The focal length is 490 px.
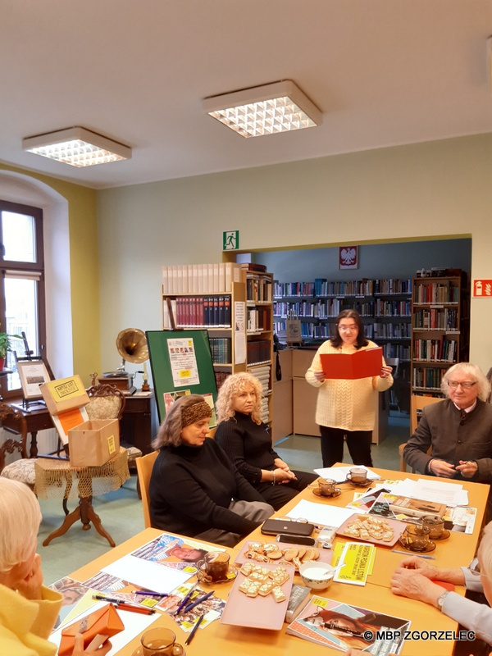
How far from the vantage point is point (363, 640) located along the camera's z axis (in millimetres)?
1310

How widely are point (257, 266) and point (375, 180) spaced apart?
1.47 m

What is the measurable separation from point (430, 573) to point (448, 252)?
7317 mm

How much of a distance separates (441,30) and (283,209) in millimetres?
2504

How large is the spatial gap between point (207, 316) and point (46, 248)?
7.83 feet

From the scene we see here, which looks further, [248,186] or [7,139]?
[248,186]

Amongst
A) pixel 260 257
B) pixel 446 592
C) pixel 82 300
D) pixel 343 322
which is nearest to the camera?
pixel 446 592

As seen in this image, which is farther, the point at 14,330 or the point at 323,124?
the point at 14,330

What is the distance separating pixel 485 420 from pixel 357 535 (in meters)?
1.37

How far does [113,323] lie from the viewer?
6.09m

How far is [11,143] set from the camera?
440 cm

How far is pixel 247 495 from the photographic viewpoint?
2.72 meters

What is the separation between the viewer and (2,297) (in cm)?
528

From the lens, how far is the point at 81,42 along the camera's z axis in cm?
273

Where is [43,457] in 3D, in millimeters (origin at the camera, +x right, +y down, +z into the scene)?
(-1571, 1004, 3775)

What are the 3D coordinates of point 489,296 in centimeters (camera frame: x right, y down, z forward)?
(209, -27, 416)

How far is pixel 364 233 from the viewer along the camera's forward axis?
15.3 feet

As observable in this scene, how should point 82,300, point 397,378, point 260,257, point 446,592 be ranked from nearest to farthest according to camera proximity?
point 446,592, point 82,300, point 397,378, point 260,257

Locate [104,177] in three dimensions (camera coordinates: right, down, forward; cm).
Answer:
(-162, -173, 557)

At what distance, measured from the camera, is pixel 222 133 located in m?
4.14

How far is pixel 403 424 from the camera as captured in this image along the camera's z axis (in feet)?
24.6

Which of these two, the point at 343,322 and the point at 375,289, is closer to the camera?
the point at 343,322

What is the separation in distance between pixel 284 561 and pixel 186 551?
1.23 feet
